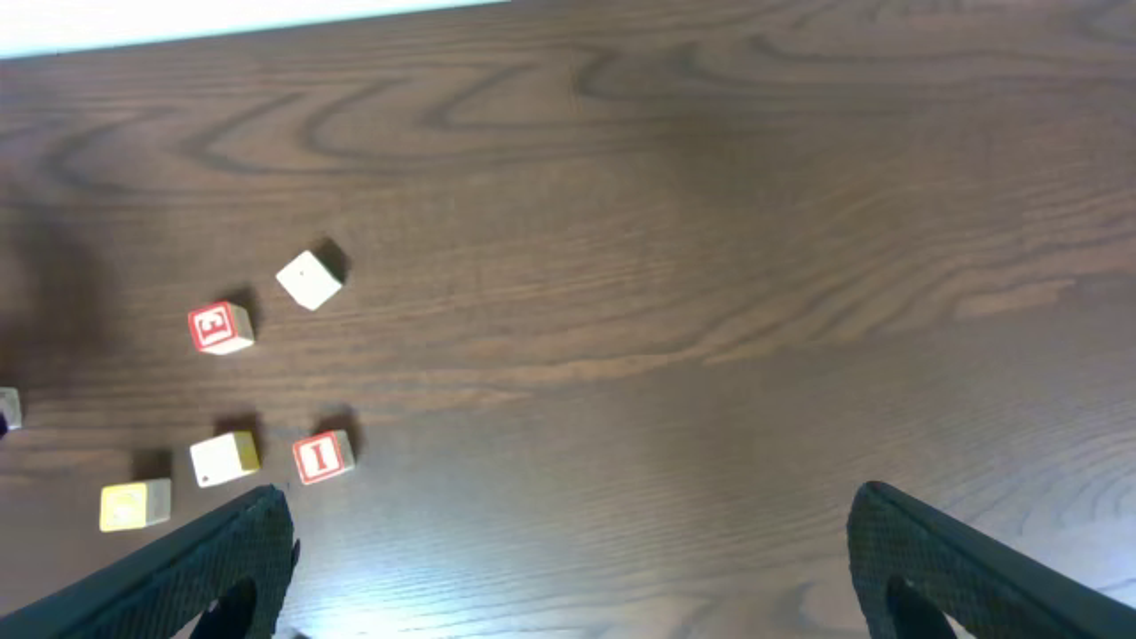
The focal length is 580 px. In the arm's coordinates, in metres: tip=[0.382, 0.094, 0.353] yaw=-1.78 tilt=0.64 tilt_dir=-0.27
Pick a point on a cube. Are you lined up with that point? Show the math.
Cube: at (219, 322)
Where the gripper would land, going straight down: (543, 458)
Offset right in the picture ≈ -0.241 m
Offset up in the picture ≈ 0.096 m
Picture right, in the arm's axes = (cos(yaw), sin(yaw)) = (cos(-1.78), sin(-1.78)) = (-0.208, -0.978)
Picture up, in the arm's axes = (-sin(yaw), cos(yaw)) = (0.978, -0.208)
Move = offset right · picture right + offset up · picture up = -0.241 · (-0.208, -0.978) + 0.096 · (0.978, -0.208) = (0.144, 0.216) m
Goal = tip + move = (0.382, 0.094) + (0.144, 0.216) = (0.526, 0.310) m
Length of the move = √(0.144² + 0.216²) = 0.260 m
Lined up (within 0.02 m)? 0.260 ≥ 0.02, so no
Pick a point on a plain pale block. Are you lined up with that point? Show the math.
Plain pale block: at (306, 277)
Where the gripper would land, going straight down: (543, 458)
Offset right in the picture ≈ -0.181 m
Offset up in the picture ≈ 0.131 m
Picture right, in the arm's axes = (cos(yaw), sin(yaw)) = (cos(-1.78), sin(-1.78)) = (-0.208, -0.978)
Picture up, in the arm's axes = (-sin(yaw), cos(yaw)) = (0.978, -0.208)
Move = offset right · picture right + offset up · picture up = -0.181 · (-0.208, -0.978) + 0.131 · (0.978, -0.208) = (0.166, 0.150) m
Goal = tip + move = (0.382, 0.094) + (0.166, 0.150) = (0.548, 0.244) m
Length of the move = √(0.166² + 0.150²) = 0.224 m
Lined up (within 0.02 m)? 0.224 ≥ 0.02, so no
